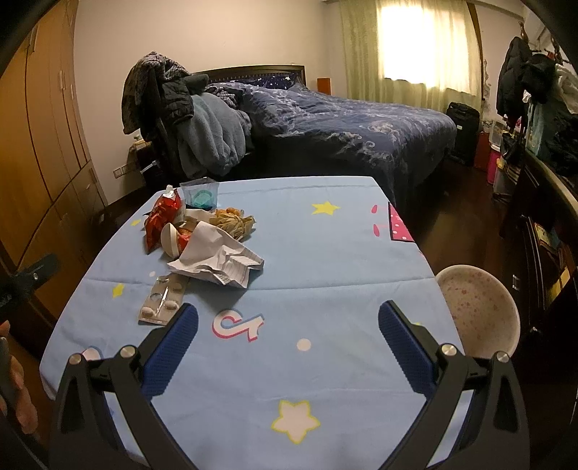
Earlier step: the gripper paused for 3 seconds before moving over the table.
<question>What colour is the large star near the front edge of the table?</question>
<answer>Yellow</answer>
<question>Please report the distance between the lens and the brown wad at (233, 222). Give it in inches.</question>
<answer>12.2 inches</answer>
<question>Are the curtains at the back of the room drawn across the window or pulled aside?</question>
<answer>Drawn across</answer>
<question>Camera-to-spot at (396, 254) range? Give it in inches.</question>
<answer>10.9 inches</answer>
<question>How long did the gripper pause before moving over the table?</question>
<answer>3 seconds</answer>
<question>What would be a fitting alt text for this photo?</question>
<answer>A gripper reaches over a table with crumpled items on it in a bedroom.</answer>
